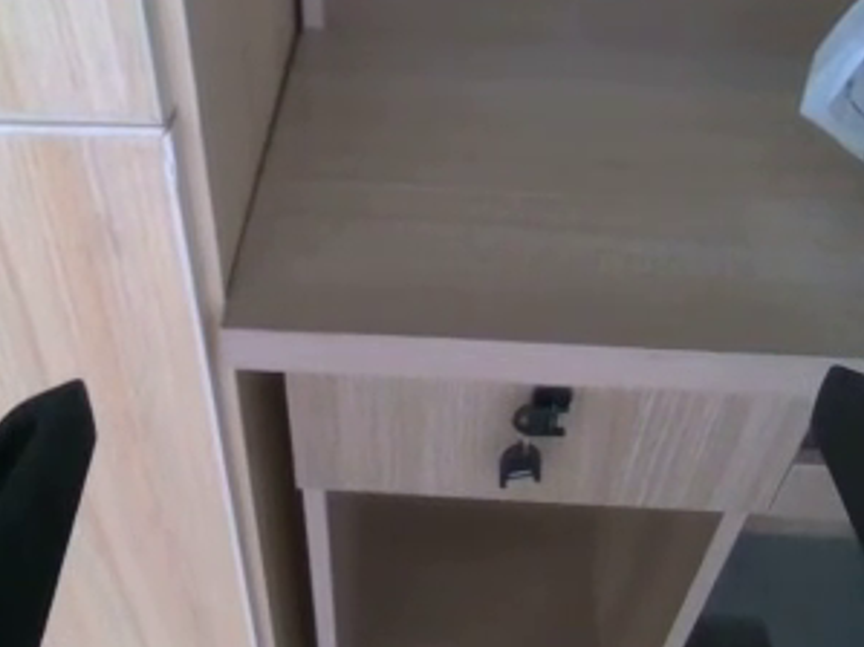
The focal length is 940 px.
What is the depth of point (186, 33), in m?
0.382
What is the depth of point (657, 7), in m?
0.704
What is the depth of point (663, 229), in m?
0.539
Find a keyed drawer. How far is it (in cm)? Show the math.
Position in the image: (660, 449)
Edges: (293, 433), (793, 455)
Span in the image = sqrt((793 - 293)**2 + (455 - 433)**2) = 500 px
Actual span ~ 29.4 cm
Depth = focal length * actual span / span in the image = 940 * 29.4 / 500 = 55.3 cm
